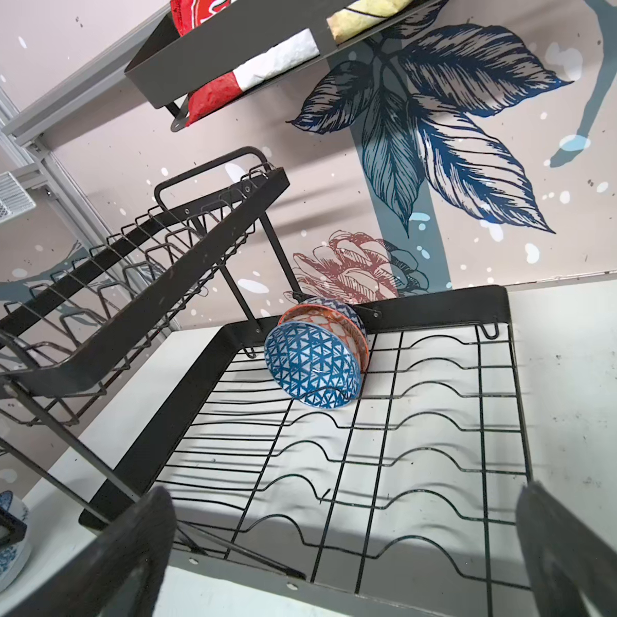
From the gripper's fingertips, is the blue geometric bowl located at (313, 368) farther than 30 inches away in a straight line? Answer yes or no.
No.

The salmon bowl located at (323, 315) stays still: does the gripper need to go right to line up with it? Answer yes or no.
No.

Is it true that advancing the gripper 21 inches would make its fingertips undershoot the salmon bowl located at (323, 315)? Answer yes or no.
No.

